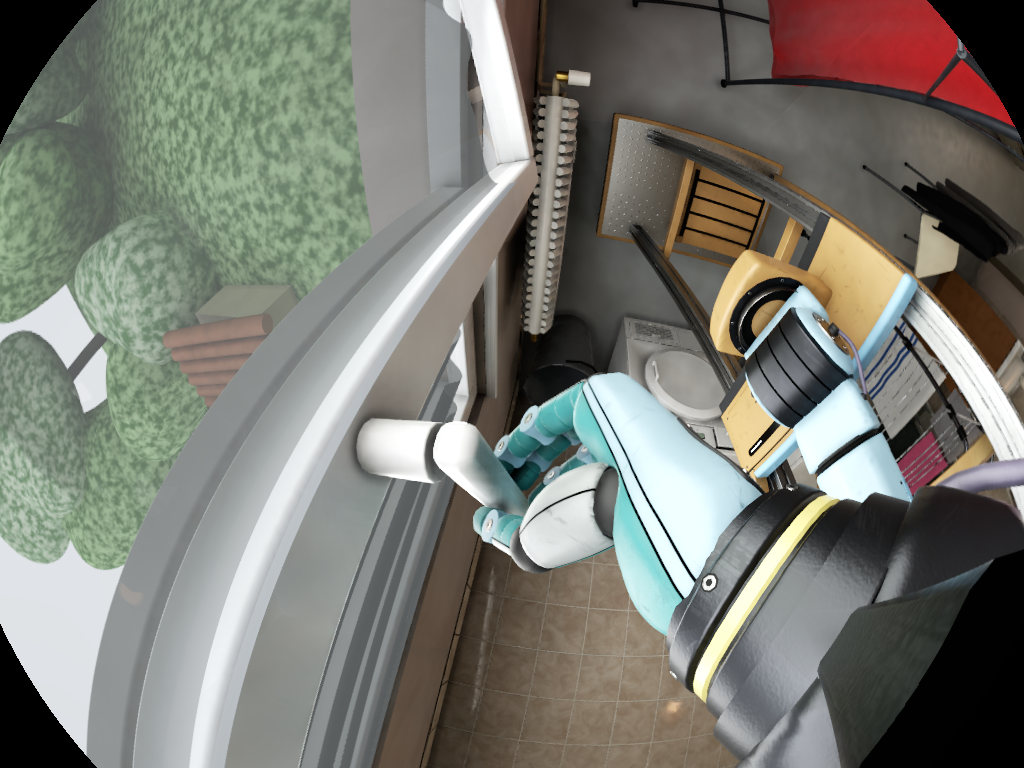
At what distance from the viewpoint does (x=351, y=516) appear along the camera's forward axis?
0.423 ft

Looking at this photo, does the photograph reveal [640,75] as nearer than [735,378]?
No

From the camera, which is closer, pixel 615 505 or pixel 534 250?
pixel 615 505

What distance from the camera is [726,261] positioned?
4.203 ft

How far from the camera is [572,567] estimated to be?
1.597 m

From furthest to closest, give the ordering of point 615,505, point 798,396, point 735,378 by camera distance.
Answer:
point 735,378
point 798,396
point 615,505

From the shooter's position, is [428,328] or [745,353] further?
[745,353]

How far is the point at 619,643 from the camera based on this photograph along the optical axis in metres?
1.299

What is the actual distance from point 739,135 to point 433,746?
3086 millimetres

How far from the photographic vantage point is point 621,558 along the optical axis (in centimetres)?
7.9

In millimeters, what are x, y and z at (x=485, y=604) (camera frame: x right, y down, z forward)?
(-132, 1099, 1451)

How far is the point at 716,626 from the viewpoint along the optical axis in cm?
4.5

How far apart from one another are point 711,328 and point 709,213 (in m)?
0.899

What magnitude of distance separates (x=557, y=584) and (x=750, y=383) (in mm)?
1571

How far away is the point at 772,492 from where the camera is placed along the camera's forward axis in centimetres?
6.2

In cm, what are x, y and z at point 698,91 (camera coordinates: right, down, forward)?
(77.8, -122.0, 89.3)

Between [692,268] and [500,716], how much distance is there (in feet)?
7.868

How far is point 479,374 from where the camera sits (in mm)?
1090

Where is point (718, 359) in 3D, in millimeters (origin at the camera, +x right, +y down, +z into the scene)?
(497, -59, 715)

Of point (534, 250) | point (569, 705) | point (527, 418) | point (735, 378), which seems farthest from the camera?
point (569, 705)

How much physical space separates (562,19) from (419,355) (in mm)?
1587

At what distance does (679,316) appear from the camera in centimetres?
173.9

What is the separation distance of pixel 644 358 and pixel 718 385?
0.396 m
